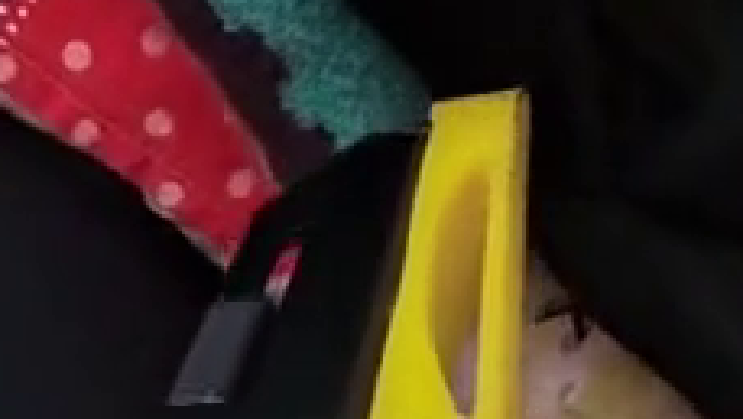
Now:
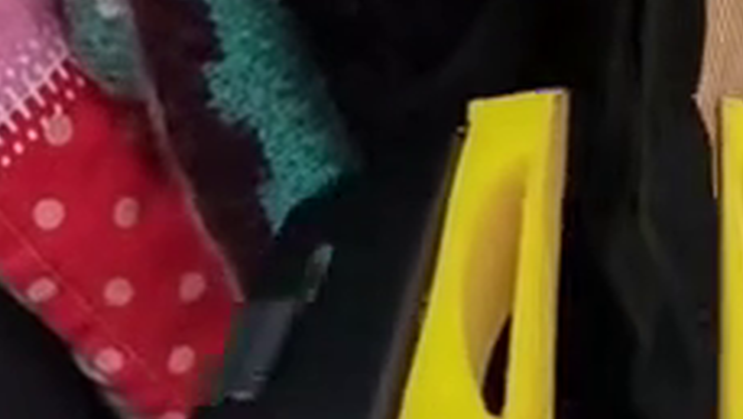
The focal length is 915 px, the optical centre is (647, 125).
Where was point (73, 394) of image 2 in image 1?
[138, 235]
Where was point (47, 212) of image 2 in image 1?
[74, 54]
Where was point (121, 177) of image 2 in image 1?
[140, 6]
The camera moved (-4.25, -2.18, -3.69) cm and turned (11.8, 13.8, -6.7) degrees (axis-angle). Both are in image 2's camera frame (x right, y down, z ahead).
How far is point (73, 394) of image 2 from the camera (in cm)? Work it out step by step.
Match in image 1: (138, 235)
Lens distortion: too large to triangulate
Estimated depth ≈ 23.3 cm
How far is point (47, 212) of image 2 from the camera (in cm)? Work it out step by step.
Match in image 1: (74, 54)
Lens distortion: too large to triangulate
Estimated depth ≈ 21.5 cm
